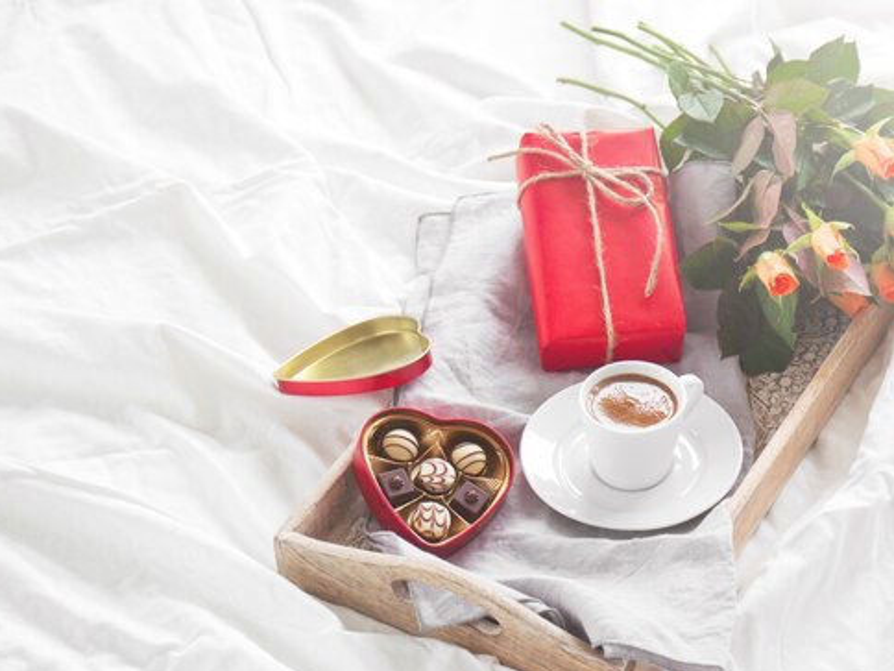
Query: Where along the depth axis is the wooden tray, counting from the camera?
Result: 4.2 feet.
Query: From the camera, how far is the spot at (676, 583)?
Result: 4.2 feet.
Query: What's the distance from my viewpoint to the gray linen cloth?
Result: 4.4 feet.
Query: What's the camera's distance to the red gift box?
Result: 4.8 feet.
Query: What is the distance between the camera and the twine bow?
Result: 4.9 feet.
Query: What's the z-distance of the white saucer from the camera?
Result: 4.5 feet.
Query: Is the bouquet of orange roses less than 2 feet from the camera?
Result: Nope.
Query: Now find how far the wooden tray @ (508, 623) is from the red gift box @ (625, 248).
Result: 1.1 feet.
